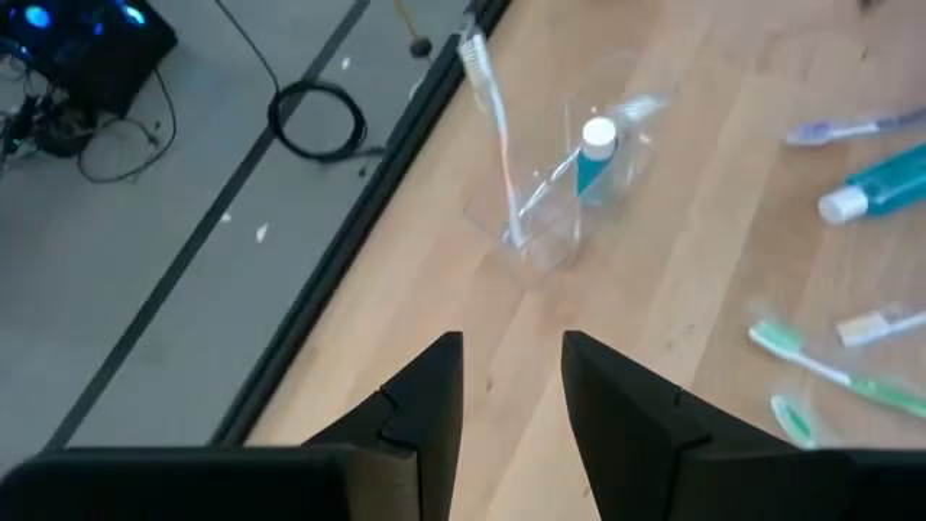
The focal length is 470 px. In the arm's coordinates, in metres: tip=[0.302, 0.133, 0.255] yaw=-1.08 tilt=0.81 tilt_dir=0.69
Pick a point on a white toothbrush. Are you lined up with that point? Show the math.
White toothbrush: pixel (479, 67)
Where the gripper would land if lowered vertically: (555, 438)
Error right in the picture: about -0.025 m
Error up in the picture: about 0.218 m
Picture right, in the arm's axes = (cos(yaw), sin(yaw)) = (cos(-1.08), sin(-1.08)) = (0.471, -0.882)
Picture up, in the arm's axes = (-sin(yaw), cos(yaw)) = (0.882, 0.471)
Move = error right * picture right + error up * picture up = -0.025 * (0.471, -0.882) + 0.218 * (0.882, 0.471) = (0.181, 0.125) m
New position = tip + move = (0.302, 0.133) + (0.181, 0.125) = (0.483, 0.258) m
Length of the move = sqrt(0.181^2 + 0.125^2) = 0.220 m
Lined up (within 0.02 m)? 0.220 >= 0.02, so no
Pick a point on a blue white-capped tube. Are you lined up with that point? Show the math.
Blue white-capped tube: pixel (593, 157)
Where the gripper would land if lowered vertically: (555, 438)
Error right in the picture: about 0.045 m
Error up in the picture: about 0.177 m
Picture right, in the arm's axes = (cos(yaw), sin(yaw)) = (cos(-1.08), sin(-1.08)) = (0.471, -0.882)
Picture up, in the arm's axes = (-sin(yaw), cos(yaw)) = (0.882, 0.471)
Move = error right * picture right + error up * picture up = 0.045 * (0.471, -0.882) + 0.177 * (0.882, 0.471) = (0.177, 0.044) m
New position = tip + move = (0.302, 0.133) + (0.177, 0.044) = (0.479, 0.177) m
Length of the move = sqrt(0.177^2 + 0.044^2) = 0.182 m
Lined up (within 0.02 m)? 0.182 >= 0.02, so no
